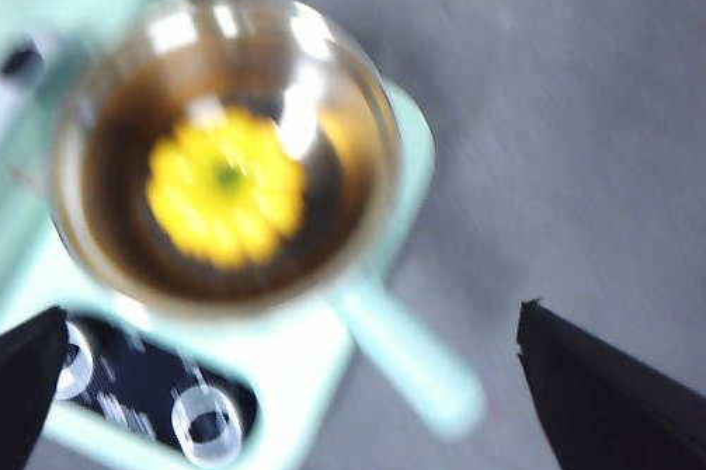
Suppose you drive the end effector forward by 10 centimeters. Would you still come up short of the pumpkin at (226,187)? True or false?

true

The pumpkin at (226,187) sideways from the fingers: how far?

3.3 centimeters left

